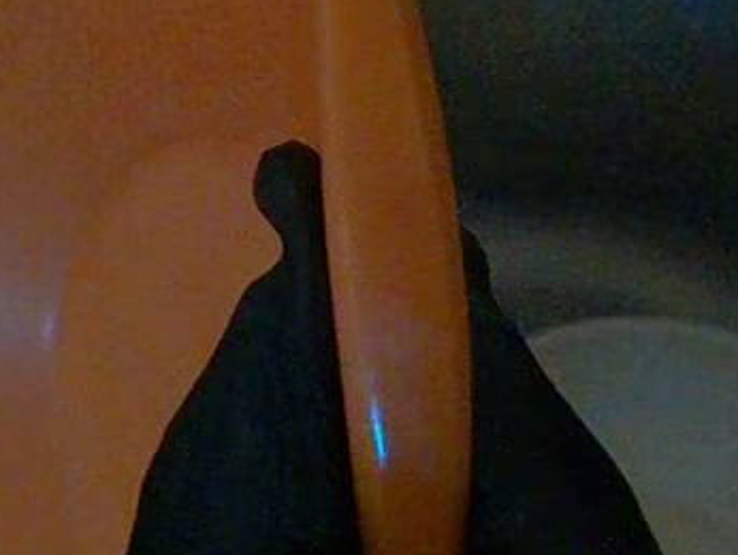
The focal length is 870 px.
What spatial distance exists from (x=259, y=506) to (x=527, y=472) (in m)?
0.02

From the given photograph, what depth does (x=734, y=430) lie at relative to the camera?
31.2cm

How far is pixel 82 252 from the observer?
0.20 meters

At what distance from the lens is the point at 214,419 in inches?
2.61

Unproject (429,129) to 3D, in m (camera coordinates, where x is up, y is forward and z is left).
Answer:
(0.012, 0.071, -0.005)

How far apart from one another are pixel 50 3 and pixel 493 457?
151 mm

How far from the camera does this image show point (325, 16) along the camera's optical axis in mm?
73

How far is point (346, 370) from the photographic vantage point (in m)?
0.06

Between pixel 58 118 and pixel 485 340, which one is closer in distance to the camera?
pixel 485 340

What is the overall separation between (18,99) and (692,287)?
0.898 ft

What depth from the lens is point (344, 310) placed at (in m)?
0.07

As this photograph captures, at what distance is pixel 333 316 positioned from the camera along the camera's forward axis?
70mm

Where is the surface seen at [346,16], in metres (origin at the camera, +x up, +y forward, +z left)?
(0.023, 0.073, 0.002)

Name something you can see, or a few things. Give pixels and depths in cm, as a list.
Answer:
- white dish (722, 470): 30.2 cm

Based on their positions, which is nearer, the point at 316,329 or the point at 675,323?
the point at 316,329

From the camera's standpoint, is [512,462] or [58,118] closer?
[512,462]

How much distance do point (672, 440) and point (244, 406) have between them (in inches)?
10.77

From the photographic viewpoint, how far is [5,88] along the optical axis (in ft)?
0.61
